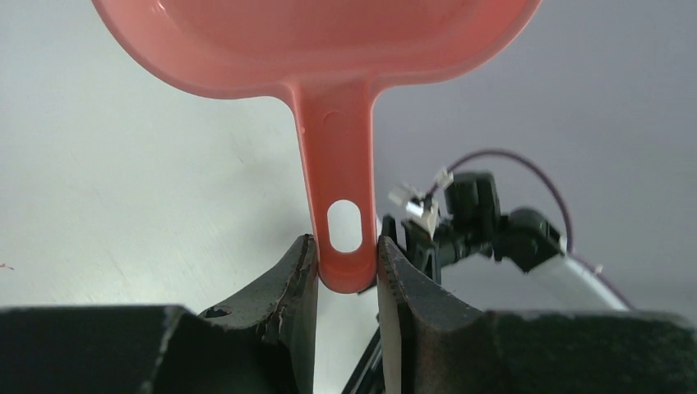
The depth of the spot at (324, 367) is 586 mm.
The depth gap between the spot at (232, 374) and the farther spot at (232, 107) is 561 mm.
The real-world distance between the spot at (232, 374) and the spot at (20, 232) is approximately 418 mm.
The spot at (5, 212) has a depth from the camera of 334 mm.
Depth comparison of the spot at (638, 84) and the spot at (20, 232): the farther is the spot at (638, 84).
The spot at (597, 161) has a depth from the camera of 640 mm.
The spot at (324, 367) lies at a distance from the spot at (638, 84) of about 695 mm.
